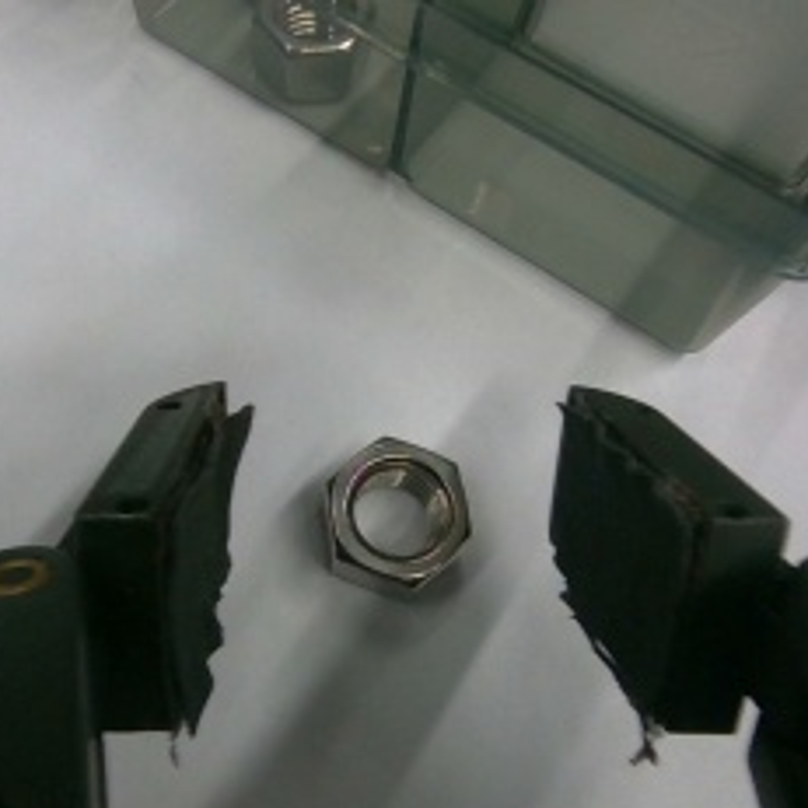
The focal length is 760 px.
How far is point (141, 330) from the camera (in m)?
0.132
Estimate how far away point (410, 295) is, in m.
0.137
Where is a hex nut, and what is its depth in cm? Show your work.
Pixel: (393, 463)
Opposite edges: (398, 442), (398, 592)
Apparent span = 592 − 442 = 150 px
Real span ≈ 2.2 cm
Distance from the camera = focal length × real span / apparent span = 760 × 2.2 / 150 = 11.1 cm
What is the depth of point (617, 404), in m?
0.093
